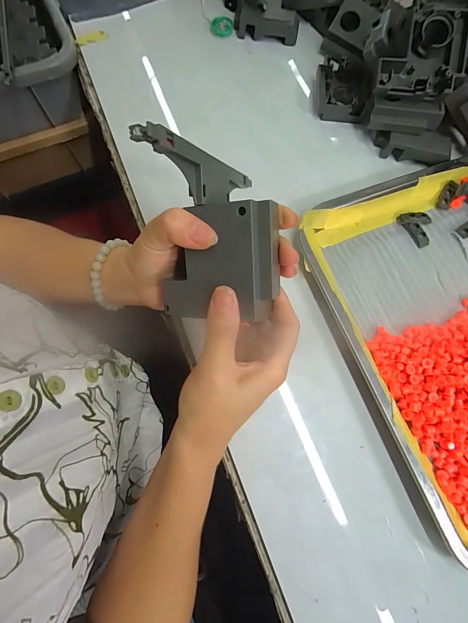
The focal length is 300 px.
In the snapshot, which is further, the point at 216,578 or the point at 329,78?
the point at 216,578

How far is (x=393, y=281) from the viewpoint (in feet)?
1.017

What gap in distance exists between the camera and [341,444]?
273 mm

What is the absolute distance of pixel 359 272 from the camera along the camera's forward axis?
0.308 m

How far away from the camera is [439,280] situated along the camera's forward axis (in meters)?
0.313

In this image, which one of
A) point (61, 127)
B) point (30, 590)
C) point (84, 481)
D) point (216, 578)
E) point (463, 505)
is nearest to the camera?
point (30, 590)

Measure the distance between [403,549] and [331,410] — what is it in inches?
4.82

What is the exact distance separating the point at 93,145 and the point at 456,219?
516 millimetres

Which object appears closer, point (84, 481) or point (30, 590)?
point (30, 590)

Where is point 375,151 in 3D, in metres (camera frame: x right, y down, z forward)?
(0.170, -0.192, 0.358)

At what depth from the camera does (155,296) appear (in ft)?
0.781

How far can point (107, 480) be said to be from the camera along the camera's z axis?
0.213m

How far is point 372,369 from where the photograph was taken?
0.871ft

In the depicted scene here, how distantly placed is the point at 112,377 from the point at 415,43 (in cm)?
45.2

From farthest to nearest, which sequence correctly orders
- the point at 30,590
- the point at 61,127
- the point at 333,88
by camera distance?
1. the point at 61,127
2. the point at 333,88
3. the point at 30,590

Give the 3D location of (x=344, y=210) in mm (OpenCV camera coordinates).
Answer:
(117, -107, 316)

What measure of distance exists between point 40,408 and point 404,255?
0.352 m

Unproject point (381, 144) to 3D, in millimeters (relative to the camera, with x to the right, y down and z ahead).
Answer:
(174, -198, 353)

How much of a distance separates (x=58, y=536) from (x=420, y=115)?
0.480m

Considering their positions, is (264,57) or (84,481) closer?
(84,481)

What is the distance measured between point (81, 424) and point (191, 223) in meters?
0.159

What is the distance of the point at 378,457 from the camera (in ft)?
0.875

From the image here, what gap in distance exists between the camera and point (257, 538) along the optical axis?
0.830 ft
